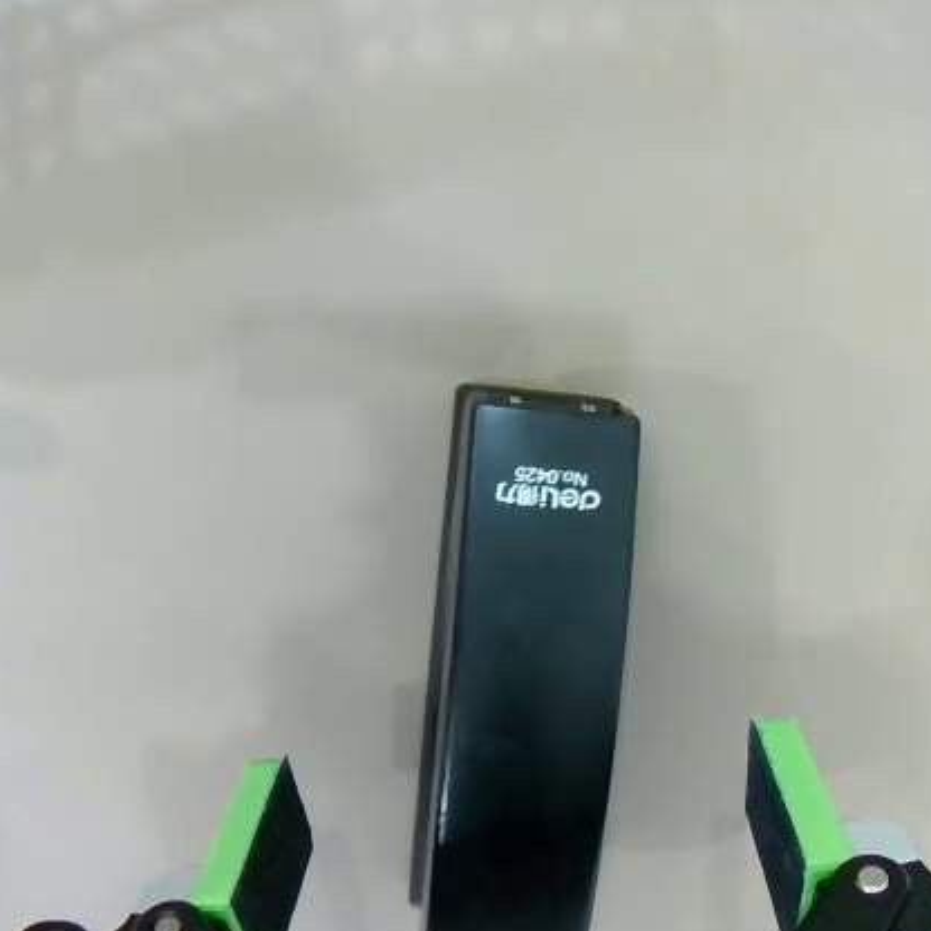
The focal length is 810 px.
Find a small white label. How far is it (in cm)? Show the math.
Pixel: (535, 488)
Edge pixels: (498, 484), (596, 492)
Size in the image = sqrt((596 - 498)**2 + (492 - 484)**2) = 98 px
Actual size ~ 1.5 cm
Distance from the camera = focal length * actual size / size in the image = 810 * 1.5 / 98 = 12.4 cm
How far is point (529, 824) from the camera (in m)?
0.131
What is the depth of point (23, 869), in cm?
18.6
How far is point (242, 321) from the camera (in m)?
0.156
